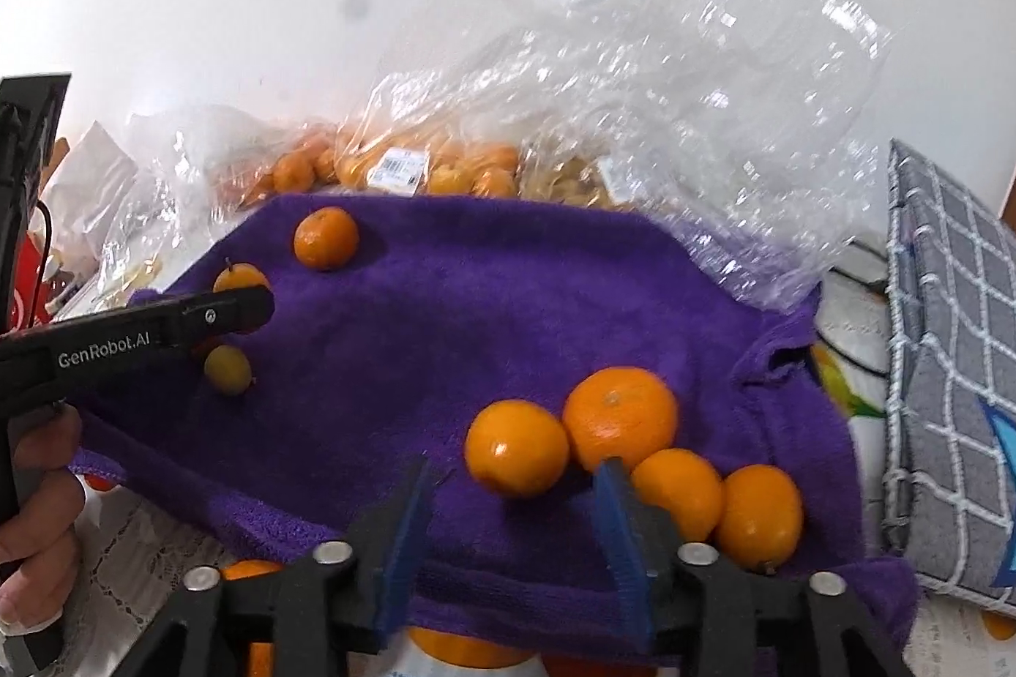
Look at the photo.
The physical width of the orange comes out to 0.034 metres.
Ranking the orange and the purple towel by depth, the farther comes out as the purple towel.
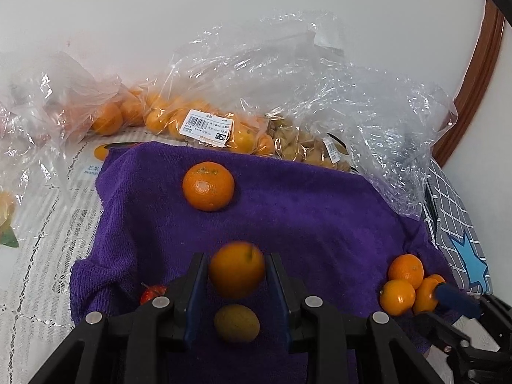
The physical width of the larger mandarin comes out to 0.042 metres.
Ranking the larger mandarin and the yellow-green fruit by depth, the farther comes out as the larger mandarin.
